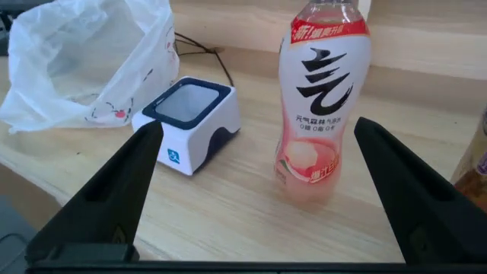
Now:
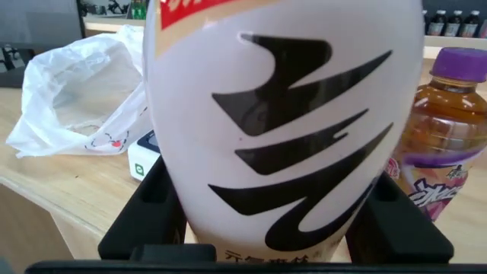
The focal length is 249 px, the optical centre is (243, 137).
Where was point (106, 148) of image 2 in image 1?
[109, 119]
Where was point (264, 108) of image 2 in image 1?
moved
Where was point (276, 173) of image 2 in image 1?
moved
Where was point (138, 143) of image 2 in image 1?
[143, 112]
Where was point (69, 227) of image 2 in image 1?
hidden
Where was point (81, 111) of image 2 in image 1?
[82, 78]
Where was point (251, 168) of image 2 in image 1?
moved
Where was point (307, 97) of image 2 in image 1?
moved
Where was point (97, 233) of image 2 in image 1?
hidden
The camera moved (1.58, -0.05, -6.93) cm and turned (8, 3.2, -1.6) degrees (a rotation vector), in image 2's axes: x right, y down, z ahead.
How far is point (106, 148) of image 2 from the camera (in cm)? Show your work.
In image 1: (109, 119)
Lens distortion: small
Without the rotation = (109, 119) rotated by (-8, -3.2, 1.6) degrees = (91, 150)
Disparity in x = 91 - 106 = -15 px
Pixels from centre = 91 - 243 = -152 px
Depth = (focal length * move right - pixels from centre * move ahead) / disparity = (249 * 1.58 - (-152) * (-6.93)) / (-15) = (393.42 - 1053.36) / (-15) = -659.94 / (-15) = 44.0 cm
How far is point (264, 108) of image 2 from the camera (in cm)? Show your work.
In image 1: it moved, so can't triangulate
Depth by eye ~ 5.4 cm
